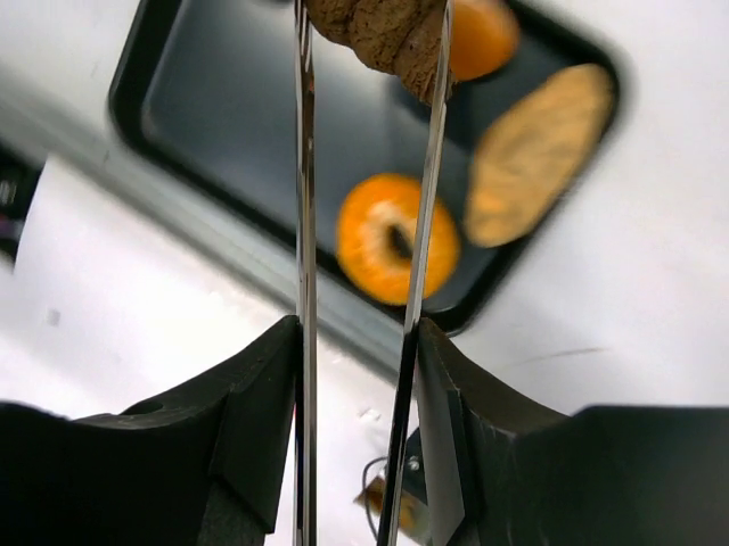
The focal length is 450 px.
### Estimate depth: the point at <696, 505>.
Looks like 29 millimeters.

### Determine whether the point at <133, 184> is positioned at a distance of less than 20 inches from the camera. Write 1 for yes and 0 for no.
1

